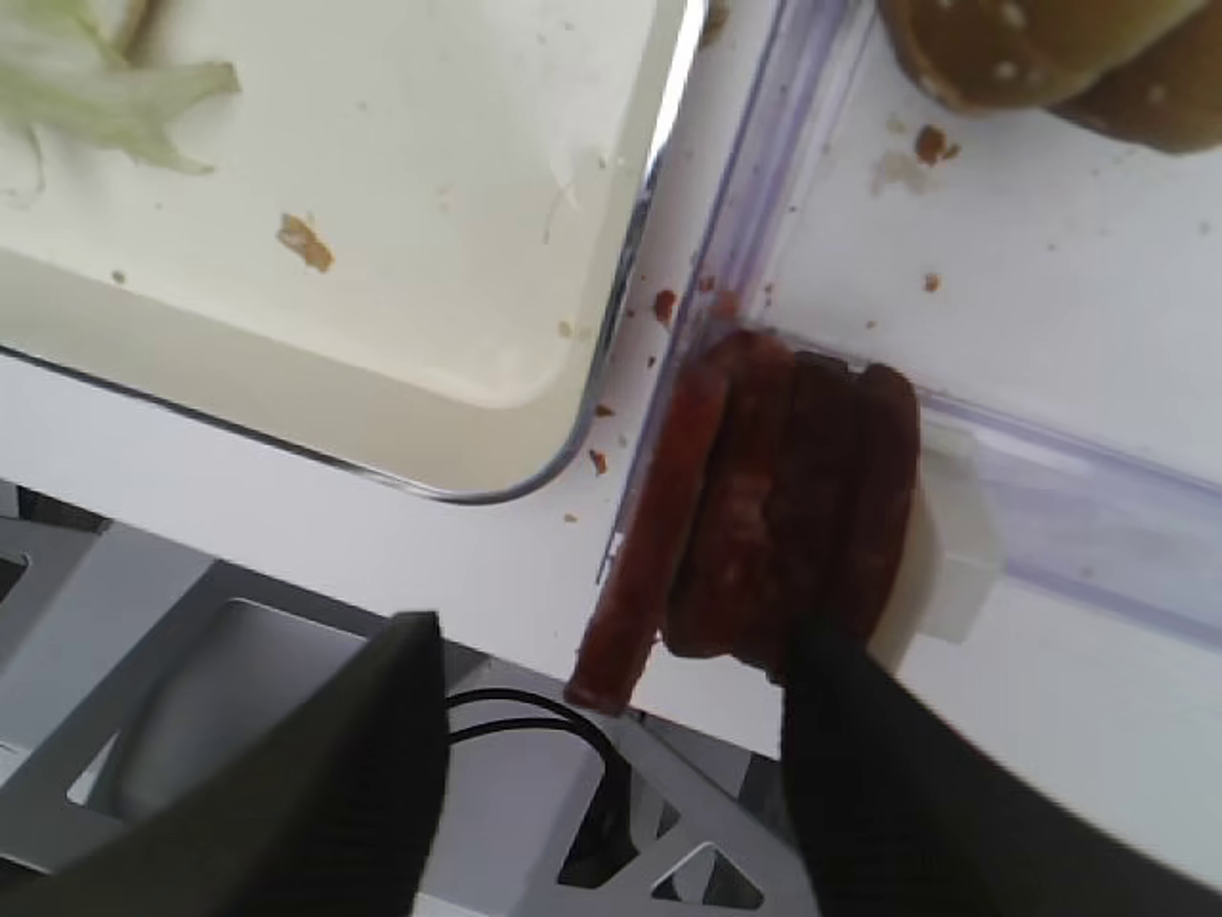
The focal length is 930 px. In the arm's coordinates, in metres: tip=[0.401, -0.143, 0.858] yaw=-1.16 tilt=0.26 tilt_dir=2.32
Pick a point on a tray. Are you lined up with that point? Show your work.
Tray: pixel (468, 148)
Where the gripper would land: (635, 630)
Gap right in the image ≈ -0.052 m
Gap up in the image ≈ 0.050 m
Image right, in the arm's axes = (cos(yaw), sin(yaw)) = (cos(-1.16), sin(-1.16)) = (0.399, -0.917)
Image up, in the arm's axes = (-sin(yaw), cos(yaw)) = (0.917, 0.399)
Move = gap right · image right + gap up · image up = -0.052 · (0.399, -0.917) + 0.050 · (0.917, 0.399) = (0.025, 0.068) m
Target = tip + move = (0.401, -0.143) + (0.025, 0.068) = (0.426, -0.075) m
Length of the move = √(0.025² + 0.068²) = 0.072 m
Lined up (within 0.02 m)? 0.072 ≥ 0.02, so no
